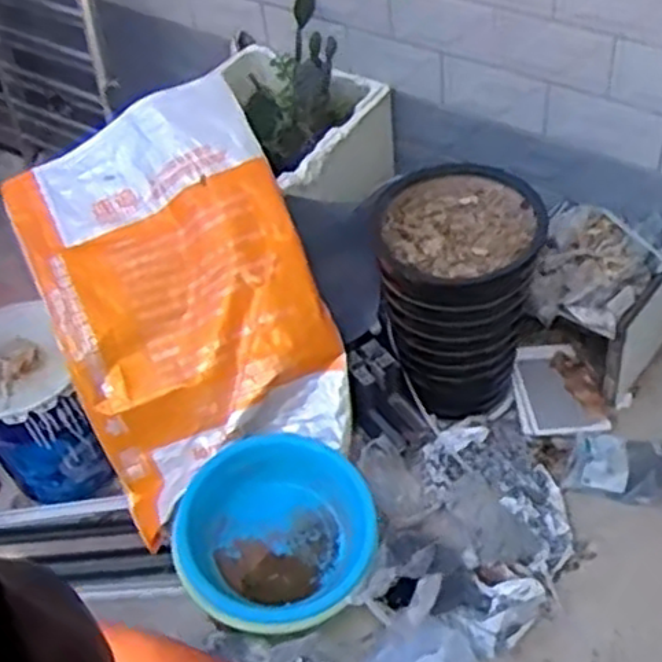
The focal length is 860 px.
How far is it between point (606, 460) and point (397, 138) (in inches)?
34.04

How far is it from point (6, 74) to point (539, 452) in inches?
77.40

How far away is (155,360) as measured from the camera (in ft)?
5.55

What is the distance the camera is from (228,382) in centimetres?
169.2

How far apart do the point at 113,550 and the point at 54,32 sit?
1536 mm

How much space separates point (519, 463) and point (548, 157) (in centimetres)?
66.1

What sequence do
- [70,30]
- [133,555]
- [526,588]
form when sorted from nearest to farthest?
1. [526,588]
2. [133,555]
3. [70,30]

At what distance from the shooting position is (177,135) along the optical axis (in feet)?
5.97

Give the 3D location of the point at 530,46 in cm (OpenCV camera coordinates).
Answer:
(40.7, -57.9, 176.7)

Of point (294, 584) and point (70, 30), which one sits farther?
point (70, 30)

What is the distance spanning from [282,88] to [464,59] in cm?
49.1

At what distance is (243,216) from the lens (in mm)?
1738

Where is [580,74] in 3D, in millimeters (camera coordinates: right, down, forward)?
(500, -513, 1733)

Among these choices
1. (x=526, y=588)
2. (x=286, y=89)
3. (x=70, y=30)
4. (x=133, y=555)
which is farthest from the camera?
(x=70, y=30)

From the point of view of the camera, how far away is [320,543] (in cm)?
167.6

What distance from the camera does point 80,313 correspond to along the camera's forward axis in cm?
168.8

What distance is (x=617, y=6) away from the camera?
5.256 ft

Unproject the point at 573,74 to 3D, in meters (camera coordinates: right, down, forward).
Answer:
(0.489, -0.516, 1.746)

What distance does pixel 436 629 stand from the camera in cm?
151.4

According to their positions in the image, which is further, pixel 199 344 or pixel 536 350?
pixel 536 350

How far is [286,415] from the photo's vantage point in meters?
1.77

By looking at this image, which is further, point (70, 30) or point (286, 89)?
point (70, 30)

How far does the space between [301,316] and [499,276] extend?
397mm
